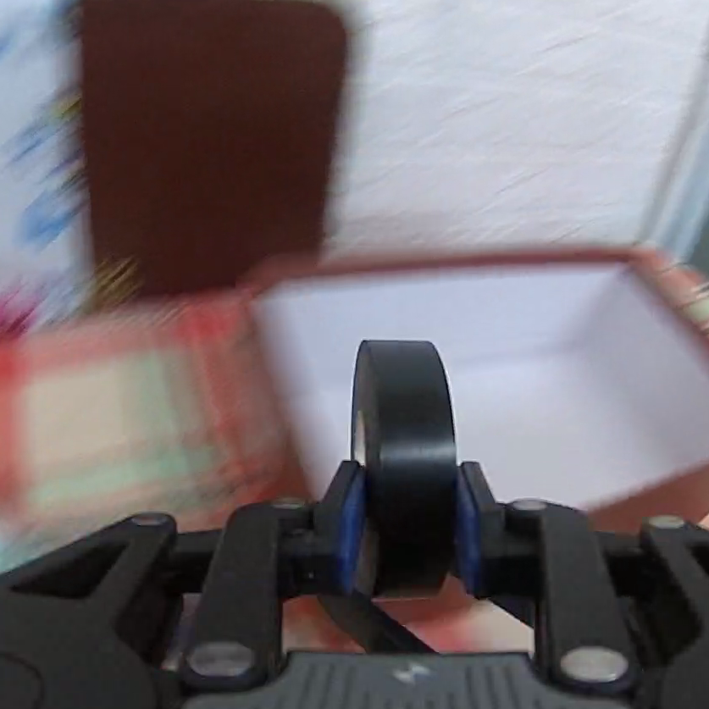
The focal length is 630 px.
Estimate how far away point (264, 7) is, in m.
0.38
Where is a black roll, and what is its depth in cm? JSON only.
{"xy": [404, 448], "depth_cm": 12.8}
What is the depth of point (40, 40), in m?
0.31
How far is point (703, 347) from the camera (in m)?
0.39
